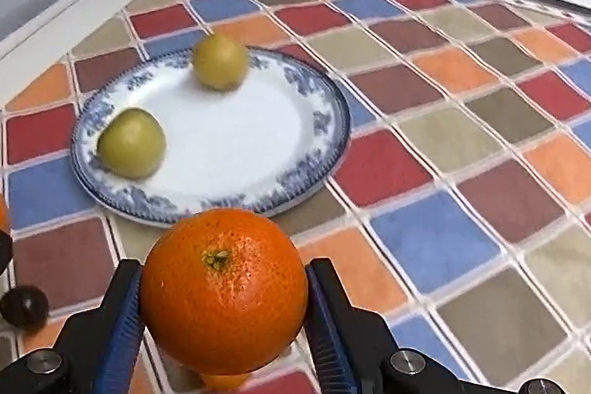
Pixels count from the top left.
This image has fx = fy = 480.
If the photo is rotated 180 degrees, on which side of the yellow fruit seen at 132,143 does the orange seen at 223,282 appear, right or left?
left
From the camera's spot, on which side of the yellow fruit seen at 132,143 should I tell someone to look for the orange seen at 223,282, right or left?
right
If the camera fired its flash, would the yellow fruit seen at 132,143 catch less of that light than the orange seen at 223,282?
yes
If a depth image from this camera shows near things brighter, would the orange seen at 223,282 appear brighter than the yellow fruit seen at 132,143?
yes
